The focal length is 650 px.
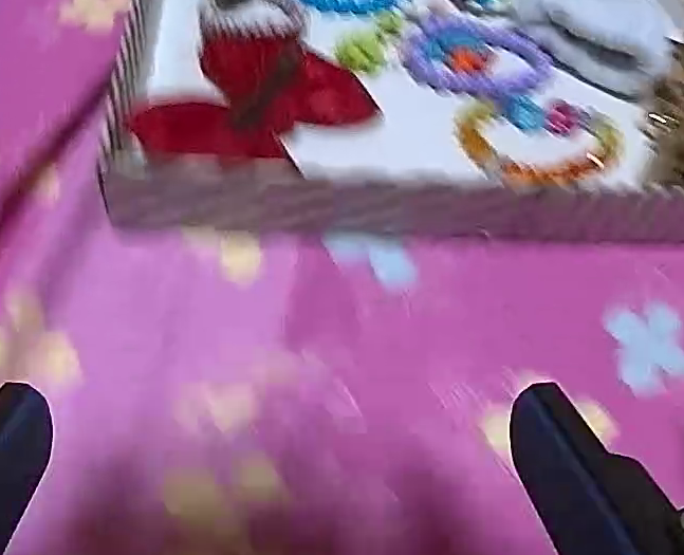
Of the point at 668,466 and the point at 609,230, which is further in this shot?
the point at 609,230

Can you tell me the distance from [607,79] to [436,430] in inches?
8.19

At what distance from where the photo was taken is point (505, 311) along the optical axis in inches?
8.90

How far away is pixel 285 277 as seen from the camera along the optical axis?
0.22 metres

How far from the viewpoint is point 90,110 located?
25.0cm

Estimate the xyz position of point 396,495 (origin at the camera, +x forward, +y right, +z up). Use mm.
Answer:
(185, 17, -64)

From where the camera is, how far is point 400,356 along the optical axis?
0.691ft

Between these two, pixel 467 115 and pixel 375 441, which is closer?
pixel 375 441

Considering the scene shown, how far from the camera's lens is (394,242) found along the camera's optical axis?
0.767ft

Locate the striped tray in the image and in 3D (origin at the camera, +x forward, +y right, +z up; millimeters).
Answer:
[451, 215], at (220, 38, 21)

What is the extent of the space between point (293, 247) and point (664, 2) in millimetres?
325

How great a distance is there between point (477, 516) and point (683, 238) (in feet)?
0.49

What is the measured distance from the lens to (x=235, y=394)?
0.20 m

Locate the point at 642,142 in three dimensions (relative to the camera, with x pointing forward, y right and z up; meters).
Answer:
(0.289, 0.148, 0.062)

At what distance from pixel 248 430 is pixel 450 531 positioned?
0.07m

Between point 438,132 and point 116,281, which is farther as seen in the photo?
point 438,132

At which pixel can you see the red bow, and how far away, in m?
(256, 107), 0.233 m

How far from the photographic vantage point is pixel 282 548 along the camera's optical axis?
171 millimetres

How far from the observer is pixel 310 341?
20.9cm
